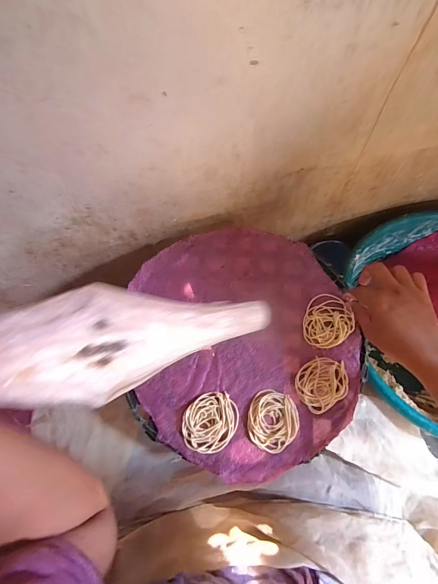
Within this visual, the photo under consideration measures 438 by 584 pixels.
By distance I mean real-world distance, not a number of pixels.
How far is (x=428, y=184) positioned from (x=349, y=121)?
294mm

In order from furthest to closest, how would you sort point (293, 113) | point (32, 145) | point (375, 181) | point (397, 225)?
point (397, 225), point (375, 181), point (293, 113), point (32, 145)

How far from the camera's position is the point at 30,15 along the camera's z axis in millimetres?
251

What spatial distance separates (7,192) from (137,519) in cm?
46.6

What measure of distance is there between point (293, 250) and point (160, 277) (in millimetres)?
222

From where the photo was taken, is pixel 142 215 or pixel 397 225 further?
pixel 397 225

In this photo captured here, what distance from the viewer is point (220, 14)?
286 mm

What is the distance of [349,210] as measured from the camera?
25.07 inches

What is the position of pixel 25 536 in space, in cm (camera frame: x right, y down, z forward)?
(-15.7, 19.8, 25.4)

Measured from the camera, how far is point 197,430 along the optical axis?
42.0 centimetres

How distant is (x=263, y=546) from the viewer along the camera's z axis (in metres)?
0.406

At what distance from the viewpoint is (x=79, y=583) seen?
0.229 metres

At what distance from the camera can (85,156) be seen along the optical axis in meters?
0.388

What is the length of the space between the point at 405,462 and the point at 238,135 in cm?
55.1

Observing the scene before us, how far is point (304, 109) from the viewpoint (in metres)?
0.399

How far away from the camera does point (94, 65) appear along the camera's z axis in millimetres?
299

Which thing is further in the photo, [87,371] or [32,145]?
[32,145]

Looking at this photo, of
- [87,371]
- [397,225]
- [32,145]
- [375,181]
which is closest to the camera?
[87,371]

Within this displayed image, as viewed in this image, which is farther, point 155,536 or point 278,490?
point 278,490

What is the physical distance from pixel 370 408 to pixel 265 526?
0.808 ft

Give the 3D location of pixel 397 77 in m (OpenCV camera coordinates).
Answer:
(0.222, -0.268, 0.390)

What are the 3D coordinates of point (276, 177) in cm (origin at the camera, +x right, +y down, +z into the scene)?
(9.2, -18.3, 50.1)

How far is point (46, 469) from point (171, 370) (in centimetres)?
20.7
